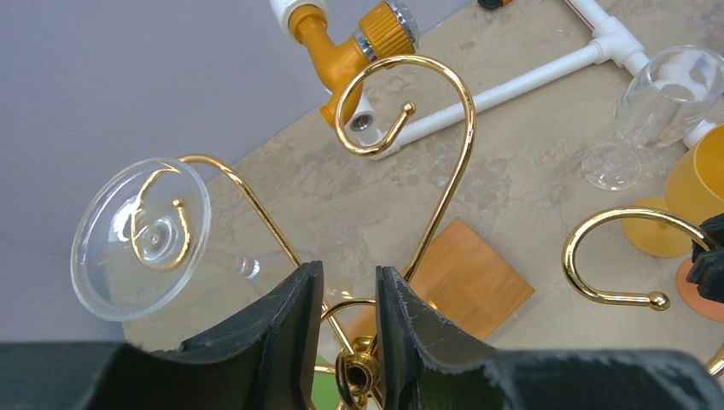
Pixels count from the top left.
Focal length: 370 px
> In gripper-forward terms, how far away is the yellow cup near [692, 200] from the tips?
A: 3.4 inches B: 5.1 inches
B: 5.1 inches
> Does the extended centerline of the gripper come within 2 inches of the orange tap near [383, 38]?
A: Yes B: No
A: Yes
> How far to the side of the end effector does the yellow cup near [692, 200] lie?
A: right 11.2 inches B: left 11.2 inches
A: right 11.2 inches
